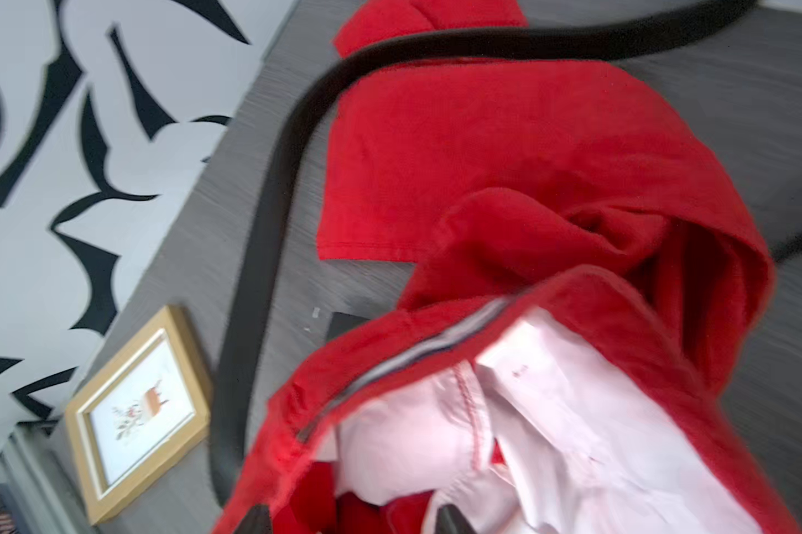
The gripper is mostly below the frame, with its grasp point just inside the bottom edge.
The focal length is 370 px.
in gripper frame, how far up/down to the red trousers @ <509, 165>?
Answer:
0.054 meters up
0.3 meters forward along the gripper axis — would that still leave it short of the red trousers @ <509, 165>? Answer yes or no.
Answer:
no
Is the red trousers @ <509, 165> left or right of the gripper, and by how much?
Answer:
0.109 meters to the right
